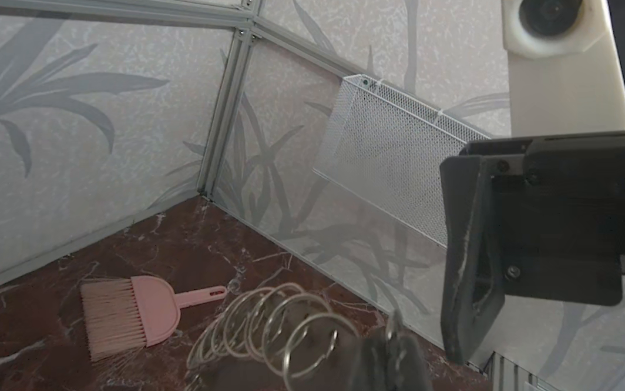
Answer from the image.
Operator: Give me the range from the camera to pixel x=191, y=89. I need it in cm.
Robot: 83.2 centimetres
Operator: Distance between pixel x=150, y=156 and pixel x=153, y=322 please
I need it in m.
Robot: 0.312 metres
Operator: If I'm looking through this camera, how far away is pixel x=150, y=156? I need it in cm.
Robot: 83.7 centimetres
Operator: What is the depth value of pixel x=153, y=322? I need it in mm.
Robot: 661 millimetres
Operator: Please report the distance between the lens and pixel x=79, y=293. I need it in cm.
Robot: 67.7 centimetres
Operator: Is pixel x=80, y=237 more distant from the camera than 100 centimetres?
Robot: No
